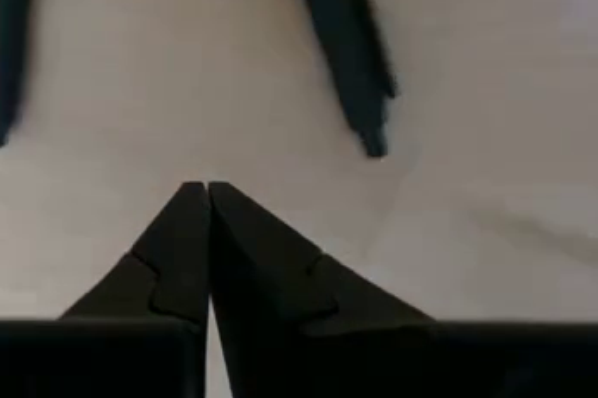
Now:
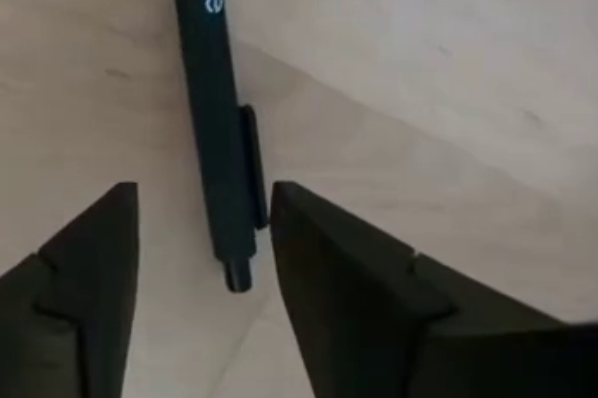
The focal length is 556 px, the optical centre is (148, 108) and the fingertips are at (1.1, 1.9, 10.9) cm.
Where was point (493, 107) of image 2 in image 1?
out of view
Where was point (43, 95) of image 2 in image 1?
[175, 4]
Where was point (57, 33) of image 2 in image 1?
out of view
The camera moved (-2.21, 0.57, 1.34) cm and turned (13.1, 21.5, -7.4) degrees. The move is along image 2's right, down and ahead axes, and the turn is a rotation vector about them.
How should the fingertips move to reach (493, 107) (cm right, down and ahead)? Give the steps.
Same point in image 1: out of view, so can't triangulate
Depth by eye ≈ 14.0 cm
Right of the camera = (x − centre x) × depth / focal length = (493 − 148) × 14.0 / 556 = 8.7 cm
Down from the camera = (y − centre y) × depth / focal length = (107 − 108) × 14.0 / 556 = 0.0 cm
From the fingertips = (right, down, depth) − fingertips = (8.7, 0.0, 14.0) − (1.1, 1.9, 10.9) = (7.6, -1.9, 3.1) cm
Between the fingers? no
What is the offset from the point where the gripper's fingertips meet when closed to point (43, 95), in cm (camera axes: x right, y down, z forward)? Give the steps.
Same point in image 1: (175, 4)
Lens distortion: small
Corrected for the turn = (175, 4) rotated by (-13.1, -21.5, 7.4) degrees = (-34, 122)
Disparity in x = -34 − 43 = -77 px
Pixels from centre = -34 − 148 = -182 px
Depth = (focal length × move right − pixels from centre × move ahead) / disparity = (556 × (-2.21) − (-182) × 1.34) / (-77) = (-1228.76 − (-243.88)) / (-77) = -984.88 / (-77) = 12.8 cm
Right of the camera = (x − centre x) × depth / focal length = (43 − 148) × 12.8 / 556 = -2.4 cm
Down from the camera = (y − centre y) × depth / focal length = (95 − 108) × 12.8 / 556 = -0.3 cm
From the fingertips = (right, down, depth) − fingertips = (-2.4, -0.3, 12.8) − (1.1, 1.9, 10.9) = (-3.5, -2.2, 1.9) cm
Between the fingers? no
